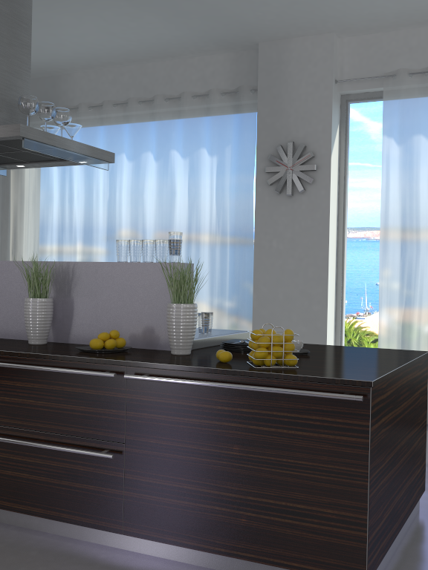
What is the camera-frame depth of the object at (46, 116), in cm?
420.7
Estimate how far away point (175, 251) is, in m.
3.353
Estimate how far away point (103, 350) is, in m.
3.233
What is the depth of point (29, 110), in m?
4.000
